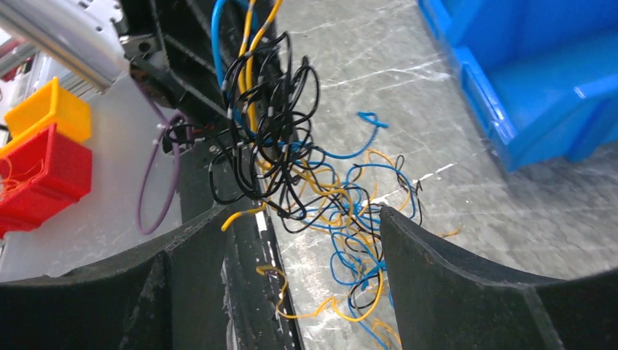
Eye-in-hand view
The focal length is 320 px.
<question>How far from the camera would you say pixel x=20, y=249 is, in inches? Leave out the unit.</question>
<answer>21.6</answer>
<question>Next, the distance between pixel x=361, y=335 and pixel x=315, y=287. Use inches. Leave out the unit.</question>
<answer>2.5</answer>
<question>Depth estimate for pixel x=361, y=335, please. Use inches. Leave out the unit.</question>
<answer>11.5</answer>
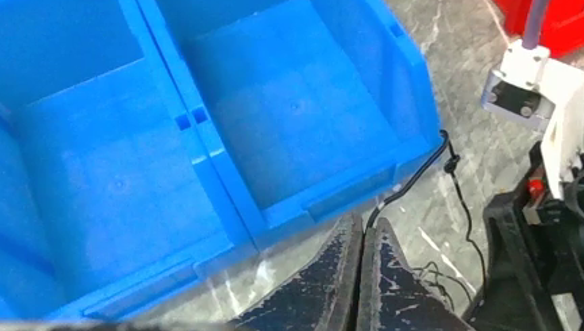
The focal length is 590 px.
<question>How far from the camera would you say pixel x=111, y=246 is, in inches? Leave out the unit.</question>
<answer>18.4</answer>
<question>Next, the distance between pixel x=383, y=120 and pixel x=342, y=247. Use inches. Leave out the unit.</question>
<answer>14.9</answer>
<question>Depth estimate for pixel x=383, y=120, please. Use inches. Leave out the unit.</question>
<answer>19.1</answer>
